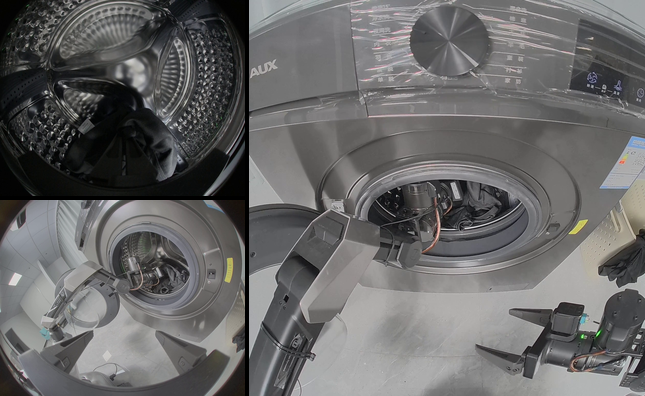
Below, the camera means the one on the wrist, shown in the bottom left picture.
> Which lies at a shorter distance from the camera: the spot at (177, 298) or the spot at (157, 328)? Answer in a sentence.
In the depth comparison of the spot at (177, 298) and the spot at (157, 328), the closer one is the spot at (177, 298).
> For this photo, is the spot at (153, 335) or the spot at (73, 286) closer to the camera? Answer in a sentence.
Of the spot at (153, 335) and the spot at (73, 286), the one in front from the camera's view is the spot at (73, 286).
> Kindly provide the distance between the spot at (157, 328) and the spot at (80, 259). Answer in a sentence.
Taking depth into account, the spot at (157, 328) and the spot at (80, 259) are 211.9 cm apart.
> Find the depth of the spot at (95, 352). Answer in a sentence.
Along the camera's viewing axis, the spot at (95, 352) is 58.3 cm out.
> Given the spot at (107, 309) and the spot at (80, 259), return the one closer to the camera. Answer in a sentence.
The nearer to the camera, of the spot at (107, 309) and the spot at (80, 259), is the spot at (107, 309).
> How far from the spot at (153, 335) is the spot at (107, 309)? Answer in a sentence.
A straight line from the spot at (107, 309) to the spot at (153, 335) would be 41.1 cm long.
